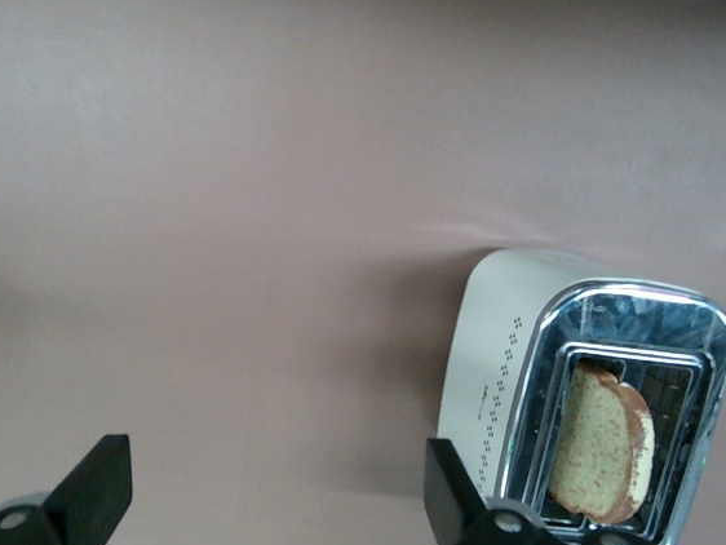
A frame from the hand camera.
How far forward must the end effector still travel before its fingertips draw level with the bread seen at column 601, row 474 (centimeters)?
It's 18.1 cm.
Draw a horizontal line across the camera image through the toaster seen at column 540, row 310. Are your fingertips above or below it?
In the camera image, the fingertips are below the toaster seen at column 540, row 310.
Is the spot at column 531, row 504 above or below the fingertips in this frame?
The spot at column 531, row 504 appears below the fingertips in the frame.
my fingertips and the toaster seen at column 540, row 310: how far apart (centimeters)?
My estimate: 26.9 cm.
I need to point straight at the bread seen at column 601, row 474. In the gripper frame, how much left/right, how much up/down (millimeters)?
You'd move 219 mm to the right and 113 mm down.
